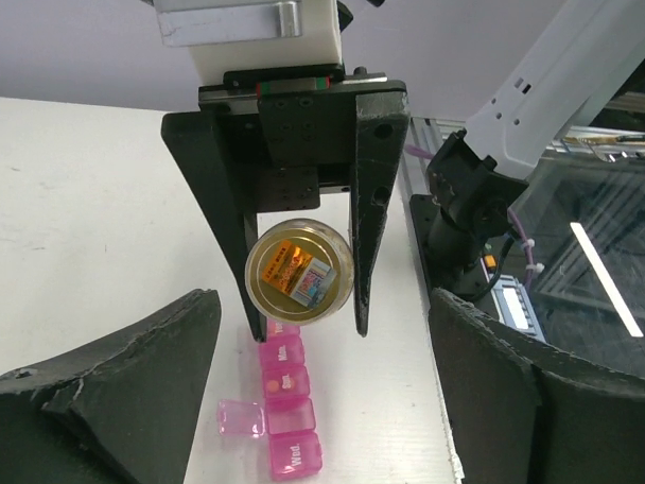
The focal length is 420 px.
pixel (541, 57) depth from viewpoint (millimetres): 332
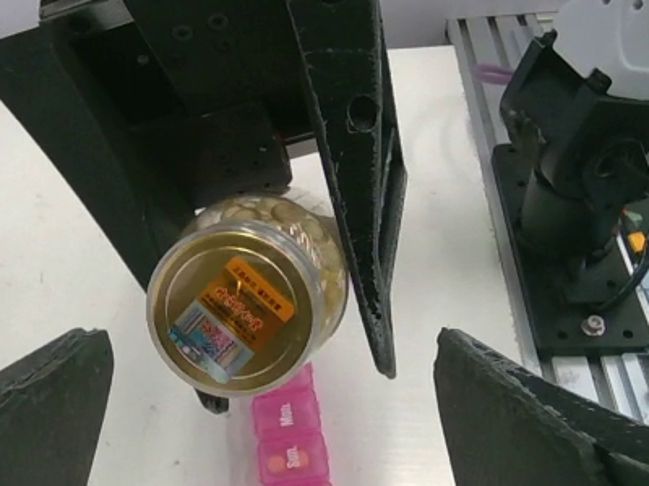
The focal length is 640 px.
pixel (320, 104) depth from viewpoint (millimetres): 167
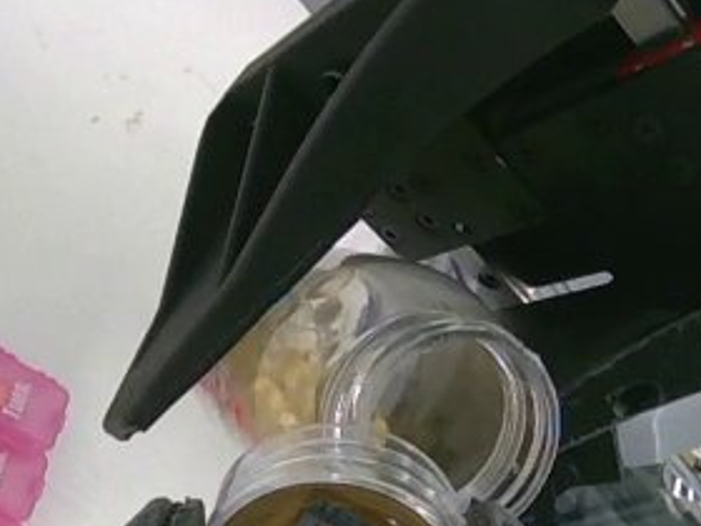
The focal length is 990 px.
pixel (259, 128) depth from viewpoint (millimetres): 198
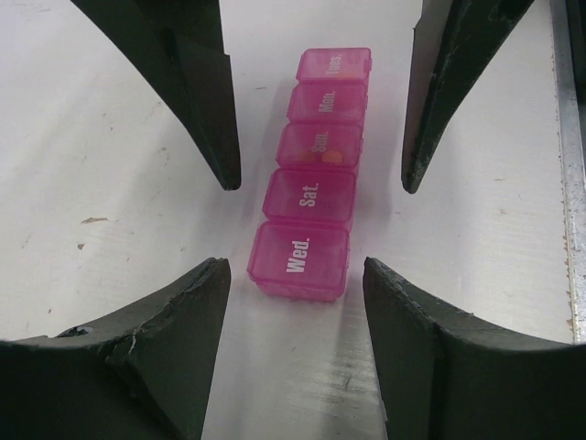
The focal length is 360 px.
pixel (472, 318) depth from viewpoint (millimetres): 86
